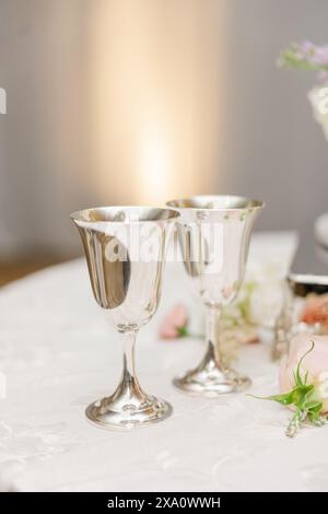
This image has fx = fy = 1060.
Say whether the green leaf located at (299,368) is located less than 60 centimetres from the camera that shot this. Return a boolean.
False
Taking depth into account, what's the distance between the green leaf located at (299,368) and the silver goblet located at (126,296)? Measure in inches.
~5.3 inches
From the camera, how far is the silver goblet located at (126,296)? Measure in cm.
~77.2 centimetres
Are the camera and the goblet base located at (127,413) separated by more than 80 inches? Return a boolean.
False
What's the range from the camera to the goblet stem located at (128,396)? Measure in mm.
~809 millimetres
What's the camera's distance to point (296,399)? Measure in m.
~0.777 metres
